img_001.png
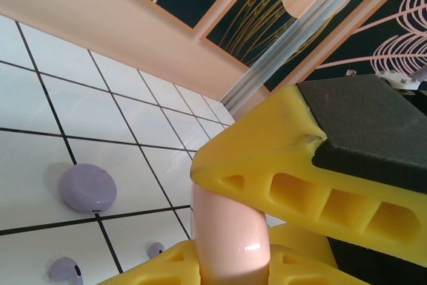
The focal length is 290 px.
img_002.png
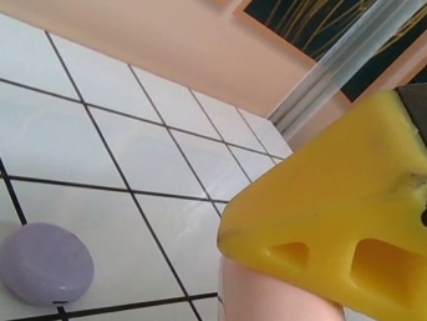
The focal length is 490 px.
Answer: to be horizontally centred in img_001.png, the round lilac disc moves right.
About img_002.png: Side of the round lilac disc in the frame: left.
